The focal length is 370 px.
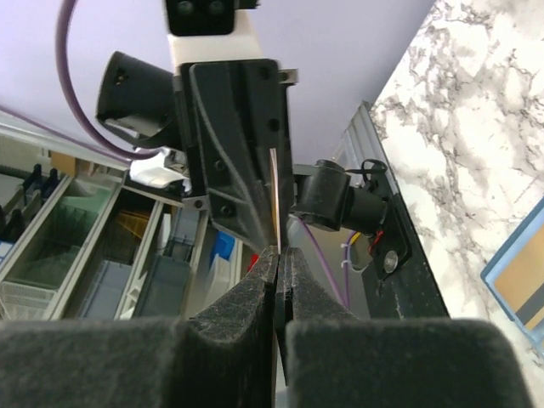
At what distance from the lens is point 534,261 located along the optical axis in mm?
281

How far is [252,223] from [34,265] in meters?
2.484

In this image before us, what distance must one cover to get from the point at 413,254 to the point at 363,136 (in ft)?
0.988

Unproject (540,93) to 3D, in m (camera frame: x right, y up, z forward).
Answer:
(0.255, 0.105, 0.329)

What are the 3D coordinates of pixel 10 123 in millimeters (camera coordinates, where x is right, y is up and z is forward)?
(-506, 156, 750)

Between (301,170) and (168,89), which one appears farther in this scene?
(301,170)

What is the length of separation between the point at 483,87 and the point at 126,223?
8.482 feet

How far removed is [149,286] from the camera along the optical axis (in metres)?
2.189

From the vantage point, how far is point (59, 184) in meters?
2.586

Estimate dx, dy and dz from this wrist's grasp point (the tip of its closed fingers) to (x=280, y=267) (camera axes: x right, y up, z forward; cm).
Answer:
(-0.2, 0.0, -3.4)

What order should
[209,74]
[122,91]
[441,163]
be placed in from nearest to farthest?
1. [209,74]
2. [122,91]
3. [441,163]

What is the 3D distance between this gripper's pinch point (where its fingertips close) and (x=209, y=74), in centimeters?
12.3

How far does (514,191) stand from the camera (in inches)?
12.93

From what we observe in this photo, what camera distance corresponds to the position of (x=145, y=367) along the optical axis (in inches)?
1.25

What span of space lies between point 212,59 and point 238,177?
8.1 centimetres

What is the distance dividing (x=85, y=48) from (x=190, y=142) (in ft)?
1.808

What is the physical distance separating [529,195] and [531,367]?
0.474ft

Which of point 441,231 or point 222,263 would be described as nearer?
point 441,231

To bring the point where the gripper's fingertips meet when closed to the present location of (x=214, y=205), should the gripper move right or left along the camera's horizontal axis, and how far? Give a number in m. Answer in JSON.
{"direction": "left", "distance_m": 0.042}

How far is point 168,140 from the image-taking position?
1.022 ft

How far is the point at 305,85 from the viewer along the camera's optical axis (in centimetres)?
71.2

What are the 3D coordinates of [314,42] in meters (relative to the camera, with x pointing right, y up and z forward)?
(0.076, 0.291, 0.658)

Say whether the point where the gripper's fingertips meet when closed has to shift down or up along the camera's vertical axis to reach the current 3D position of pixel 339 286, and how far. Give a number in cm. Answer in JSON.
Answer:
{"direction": "down", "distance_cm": 12.1}

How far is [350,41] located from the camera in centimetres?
65.3

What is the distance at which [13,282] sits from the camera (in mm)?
2092

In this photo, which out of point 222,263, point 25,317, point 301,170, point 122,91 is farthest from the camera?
point 222,263

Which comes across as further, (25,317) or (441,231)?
(25,317)
